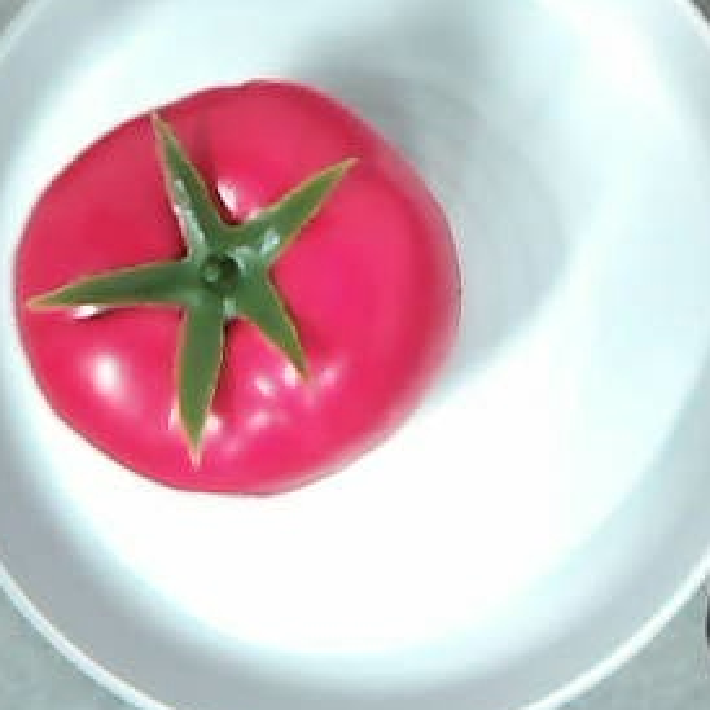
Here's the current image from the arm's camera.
Is a small cleared corner of the counter enough for the plate at [410, 605] if it's enough for the tomato at [239, 273]? Format: JSON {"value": "no"}
If the plate at [410, 605] and the tomato at [239, 273] were each laid flat in a case, which would need the longer case, the plate at [410, 605] or the tomato at [239, 273]? Format: JSON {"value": "the plate"}
